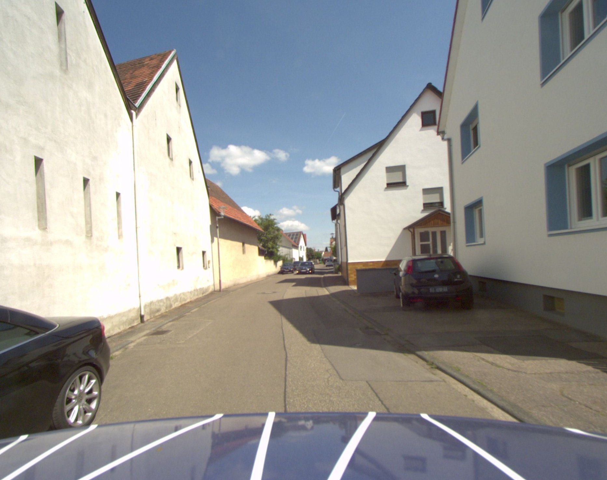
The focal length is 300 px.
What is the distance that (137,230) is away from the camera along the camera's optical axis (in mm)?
8089

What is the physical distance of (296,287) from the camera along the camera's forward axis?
17.5 meters

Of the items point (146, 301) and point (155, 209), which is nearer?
point (146, 301)

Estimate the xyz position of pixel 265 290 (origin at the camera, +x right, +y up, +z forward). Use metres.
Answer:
(-2.41, -3.00, 17.33)

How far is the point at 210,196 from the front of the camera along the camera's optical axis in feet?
65.6

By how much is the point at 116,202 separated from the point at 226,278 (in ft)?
40.1

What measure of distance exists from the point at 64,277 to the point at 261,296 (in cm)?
959

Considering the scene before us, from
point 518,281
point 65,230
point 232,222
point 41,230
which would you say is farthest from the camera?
point 232,222

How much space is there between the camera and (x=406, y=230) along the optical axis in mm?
16581

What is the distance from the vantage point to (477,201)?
9862 millimetres

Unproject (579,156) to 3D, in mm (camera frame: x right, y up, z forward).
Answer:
(4460, 1334, 5545)

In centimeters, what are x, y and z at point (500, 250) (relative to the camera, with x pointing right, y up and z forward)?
(501, -31, 829)

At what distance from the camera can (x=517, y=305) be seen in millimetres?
7839

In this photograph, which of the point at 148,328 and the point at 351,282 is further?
the point at 351,282

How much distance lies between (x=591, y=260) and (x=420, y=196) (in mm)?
11817

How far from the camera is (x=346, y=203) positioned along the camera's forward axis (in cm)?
1695

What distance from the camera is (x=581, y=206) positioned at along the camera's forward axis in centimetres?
603

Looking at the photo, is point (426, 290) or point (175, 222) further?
point (175, 222)

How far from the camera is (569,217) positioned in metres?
6.14

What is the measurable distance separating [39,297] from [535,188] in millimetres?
9547

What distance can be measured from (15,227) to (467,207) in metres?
12.0

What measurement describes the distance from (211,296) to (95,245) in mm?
9470

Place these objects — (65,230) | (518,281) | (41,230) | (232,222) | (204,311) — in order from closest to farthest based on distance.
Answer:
(41,230) < (65,230) < (518,281) < (204,311) < (232,222)
